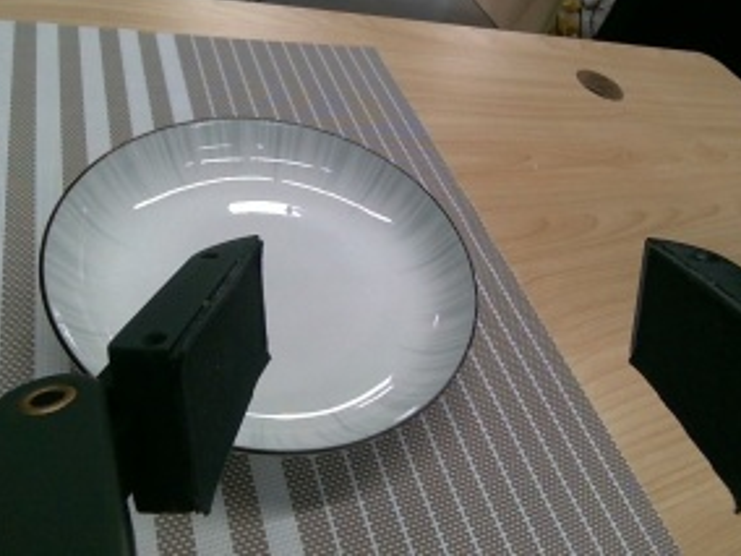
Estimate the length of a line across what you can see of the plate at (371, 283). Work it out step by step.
Real size ~ 17.5 cm
Edge pixels: (76, 183), (452, 374)
Size in pixels = sqrt((452 - 76)**2 + (374 - 183)**2) = 422 px
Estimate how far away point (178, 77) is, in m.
0.349
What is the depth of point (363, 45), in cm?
44.7
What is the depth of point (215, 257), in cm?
9.2
